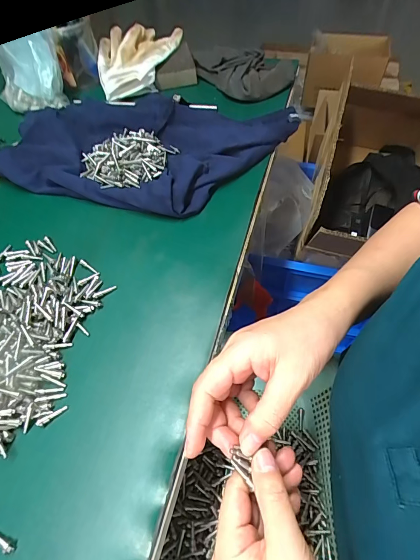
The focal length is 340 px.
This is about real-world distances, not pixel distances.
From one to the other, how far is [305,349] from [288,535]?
106 mm

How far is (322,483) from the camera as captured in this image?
348 mm

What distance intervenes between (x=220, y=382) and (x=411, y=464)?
112 millimetres

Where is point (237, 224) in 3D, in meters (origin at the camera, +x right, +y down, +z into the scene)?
(0.031, -0.061, 0.373)

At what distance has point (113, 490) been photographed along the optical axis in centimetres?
24.0

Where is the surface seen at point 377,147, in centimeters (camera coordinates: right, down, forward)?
(36.7, -28.9, 73.9)

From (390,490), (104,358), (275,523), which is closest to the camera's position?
(390,490)

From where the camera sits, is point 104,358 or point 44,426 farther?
point 104,358

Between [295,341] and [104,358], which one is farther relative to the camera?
[104,358]

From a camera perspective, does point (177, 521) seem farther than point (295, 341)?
Yes

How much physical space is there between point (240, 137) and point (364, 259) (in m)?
0.230

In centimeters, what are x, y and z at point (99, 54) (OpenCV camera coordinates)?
(-18.2, -37.4, 55.7)

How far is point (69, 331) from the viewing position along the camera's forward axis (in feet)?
1.010

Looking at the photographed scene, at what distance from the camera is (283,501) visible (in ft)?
0.660

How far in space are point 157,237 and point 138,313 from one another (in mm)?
94

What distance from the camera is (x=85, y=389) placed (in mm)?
283

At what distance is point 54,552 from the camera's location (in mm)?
221

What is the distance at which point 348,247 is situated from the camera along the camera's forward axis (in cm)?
55.3

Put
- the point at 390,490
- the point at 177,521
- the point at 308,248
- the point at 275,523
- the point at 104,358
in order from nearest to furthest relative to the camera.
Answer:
the point at 390,490 < the point at 275,523 < the point at 104,358 < the point at 177,521 < the point at 308,248

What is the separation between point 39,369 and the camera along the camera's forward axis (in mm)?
285

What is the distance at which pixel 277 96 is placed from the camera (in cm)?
50.8

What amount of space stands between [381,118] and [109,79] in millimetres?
508

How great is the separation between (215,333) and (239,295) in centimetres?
25.7
